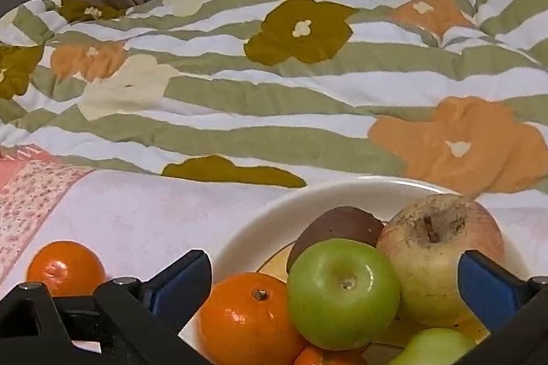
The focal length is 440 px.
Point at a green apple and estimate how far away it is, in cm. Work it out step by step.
Location: (342, 284)
Edge pixels: (288, 294), (399, 294)
Span in pixels = 399 - 288 = 111 px
True span ~ 5.1 cm
Depth = focal length * true span / span in pixels = 440 * 5.1 / 111 = 20.2 cm
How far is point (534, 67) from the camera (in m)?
0.73
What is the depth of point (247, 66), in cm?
90.0
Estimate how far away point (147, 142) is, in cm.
77.7
